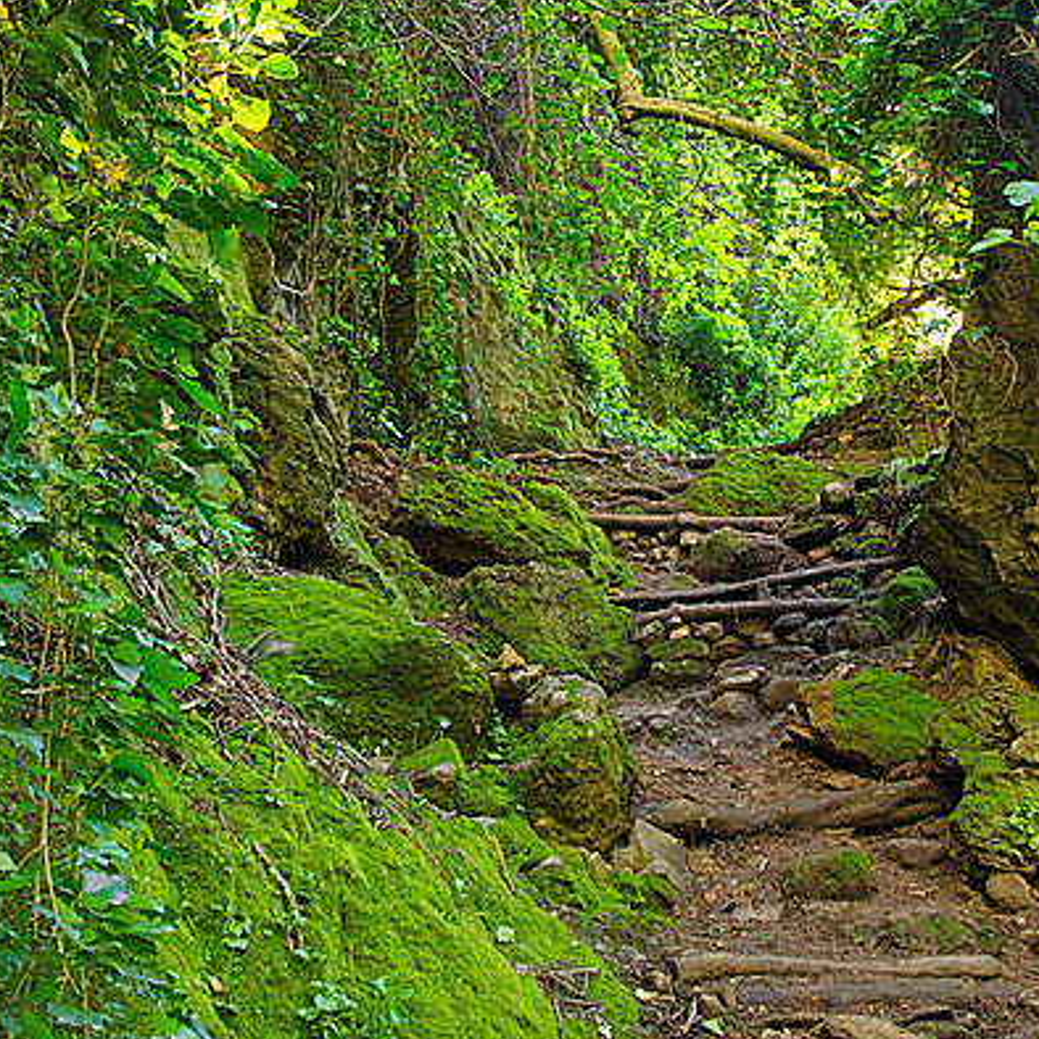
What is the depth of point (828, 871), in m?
4.914
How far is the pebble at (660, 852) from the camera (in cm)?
511.7
